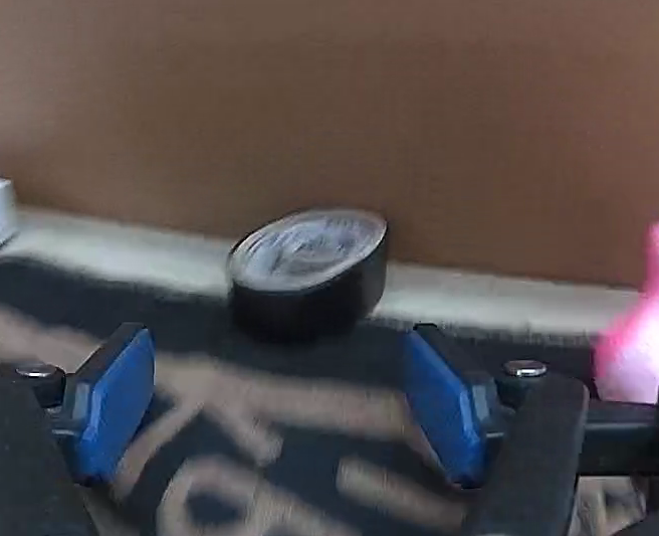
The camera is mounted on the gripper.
The estimated depth of the surface at <260, 159> from the camera is 17.9 centimeters.
The estimated depth of the surface at <213, 20> from the camera is 15.9 centimeters.
The estimated depth of the surface at <605, 319> from the camera is 17.6 centimeters.
The estimated depth of the surface at <83, 223> from the camera is 20.8 centimeters.
The estimated depth of the surface at <267, 180> from the camera is 18.2 centimeters.
